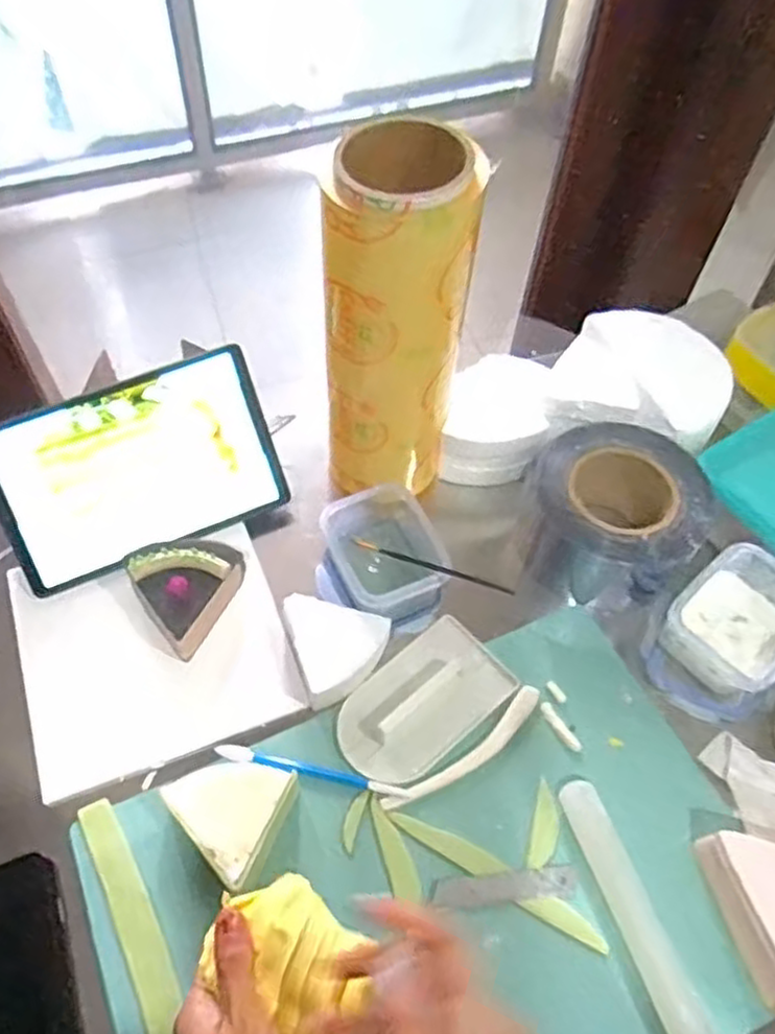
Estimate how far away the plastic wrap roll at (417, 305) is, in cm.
58.3
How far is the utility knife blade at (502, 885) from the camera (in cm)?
51.9
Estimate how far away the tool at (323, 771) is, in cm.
56.9
